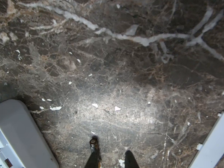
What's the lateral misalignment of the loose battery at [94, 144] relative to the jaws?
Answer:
Roughly 2.3 cm to the left for the loose battery at [94, 144].
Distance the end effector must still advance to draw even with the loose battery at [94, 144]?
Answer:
Roughly 5.3 cm ahead of the tips.
